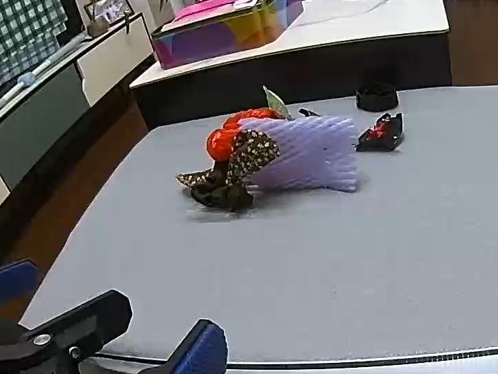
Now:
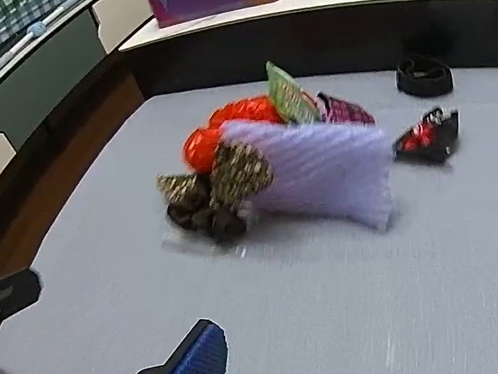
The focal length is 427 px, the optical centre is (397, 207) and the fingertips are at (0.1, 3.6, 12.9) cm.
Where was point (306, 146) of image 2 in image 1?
[300, 130]
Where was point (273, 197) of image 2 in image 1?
[273, 174]
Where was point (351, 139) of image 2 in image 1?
[331, 124]
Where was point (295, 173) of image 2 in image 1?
[291, 152]
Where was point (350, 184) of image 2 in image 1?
[329, 159]
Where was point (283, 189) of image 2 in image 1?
[281, 166]
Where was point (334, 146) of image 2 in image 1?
[320, 129]
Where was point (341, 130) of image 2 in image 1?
[323, 119]
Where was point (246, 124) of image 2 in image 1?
[256, 120]
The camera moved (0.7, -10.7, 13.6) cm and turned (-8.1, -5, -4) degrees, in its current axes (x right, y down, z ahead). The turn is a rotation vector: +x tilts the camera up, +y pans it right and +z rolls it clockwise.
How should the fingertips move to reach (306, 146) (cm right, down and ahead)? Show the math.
Same point in image 1: (300, 130)
Lens distortion: small
With the camera's turn undone = (300, 130) rotated by (8.1, 5, 4) degrees = (344, 62)
Parallax in y = 62 − 146 = -84 px
Pixels from centre = 62 − 207 = -145 px
Depth = (focal length × move down − pixels from centre × move ahead) ÷ parallax = (427 × (-10.7) − (-145) × 13.6) ÷ (-84) = (-4568.9 − (-1972)) ÷ (-84) = -2596.9 ÷ (-84) = 30.9 cm
Right of the camera ≈ -6.7 cm
Down from the camera ≈ -4.6 cm
From the fingertips = (right, down, depth) − fingertips = (-6.7, -4.6, 30.9) − (0.1, 3.6, 12.9) = (-6.8, -8.2, 18.0) cm
Is that point where the fingertips would close? no
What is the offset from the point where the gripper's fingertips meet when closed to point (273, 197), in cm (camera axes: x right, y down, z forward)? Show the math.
Same point in image 1: (273, 174)
Lens distortion: small
With the camera's turn undone = (273, 174) rotated by (8.1, 5, 4) degrees = (315, 106)
Parallax in y = 106 − 197 = -91 px
Pixels from centre = 106 − 207 = -101 px
Depth = (focal length × move down − pixels from centre × move ahead) ÷ parallax = (427 × (-10.7) − (-101) × 13.6) ÷ (-91) = (-4568.9 − (-1373.6)) ÷ (-91) = -3195.3 ÷ (-91) = 35.1 cm
Right of the camera ≈ -10.5 cm
Down from the camera ≈ -0.9 cm
From the fingertips = (right, down, depth) − fingertips = (-10.5, -0.9, 35.1) − (0.1, 3.6, 12.9) = (-10.6, -4.5, 22.2) cm
Is that point where the fingertips would close? no
